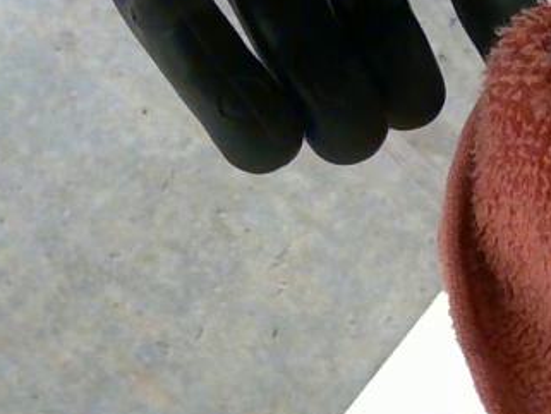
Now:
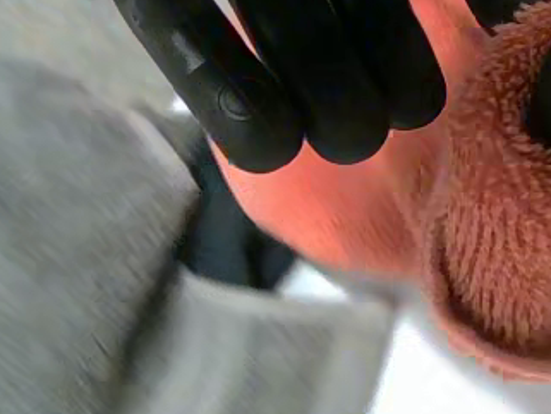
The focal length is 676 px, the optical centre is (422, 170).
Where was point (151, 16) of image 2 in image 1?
on the gripper
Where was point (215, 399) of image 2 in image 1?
out of view
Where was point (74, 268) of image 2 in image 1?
out of view
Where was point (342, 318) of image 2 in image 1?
out of view
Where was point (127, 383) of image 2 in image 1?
out of view
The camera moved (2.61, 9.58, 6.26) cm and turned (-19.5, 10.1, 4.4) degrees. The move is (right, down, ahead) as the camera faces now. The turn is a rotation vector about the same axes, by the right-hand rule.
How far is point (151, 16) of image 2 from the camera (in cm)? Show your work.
Match in image 1: it moves with the camera, so can't triangulate
Depth ≈ 11.4 cm
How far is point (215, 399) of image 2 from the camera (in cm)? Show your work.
Match in image 1: out of view, so can't triangulate
Depth ≈ 21.8 cm
